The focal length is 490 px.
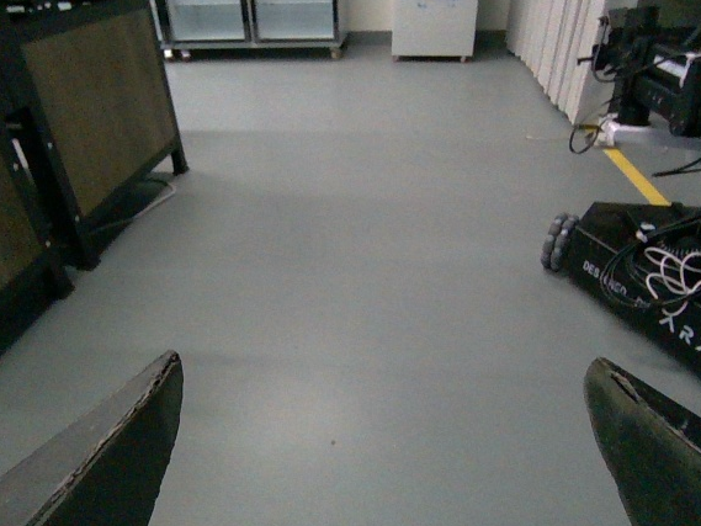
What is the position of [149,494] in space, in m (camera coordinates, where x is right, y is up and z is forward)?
(-0.035, -0.041, 0.085)

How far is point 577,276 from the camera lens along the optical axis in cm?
102.1

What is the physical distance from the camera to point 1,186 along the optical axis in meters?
0.999

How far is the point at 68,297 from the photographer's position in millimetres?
1116

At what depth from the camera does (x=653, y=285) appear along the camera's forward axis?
850 millimetres

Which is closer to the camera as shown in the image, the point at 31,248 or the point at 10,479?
the point at 10,479

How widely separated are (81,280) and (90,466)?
4.177 feet

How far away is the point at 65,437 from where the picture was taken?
0.238 feet

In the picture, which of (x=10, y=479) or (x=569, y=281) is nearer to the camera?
(x=10, y=479)

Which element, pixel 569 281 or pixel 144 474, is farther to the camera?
pixel 569 281

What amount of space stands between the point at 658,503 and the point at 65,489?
9.0cm

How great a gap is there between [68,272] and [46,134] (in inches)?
13.33

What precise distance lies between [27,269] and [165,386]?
1.188 meters

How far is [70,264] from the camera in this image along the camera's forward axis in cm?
122.4

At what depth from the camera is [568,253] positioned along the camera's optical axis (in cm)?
104.5

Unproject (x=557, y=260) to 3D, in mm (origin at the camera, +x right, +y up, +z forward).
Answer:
(470, 5, 1118)

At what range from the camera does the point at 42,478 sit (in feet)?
0.213

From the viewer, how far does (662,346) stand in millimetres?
879

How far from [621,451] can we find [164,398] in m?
0.083

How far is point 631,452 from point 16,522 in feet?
0.309

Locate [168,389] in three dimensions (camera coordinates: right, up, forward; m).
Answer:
(-0.034, -0.024, 0.090)
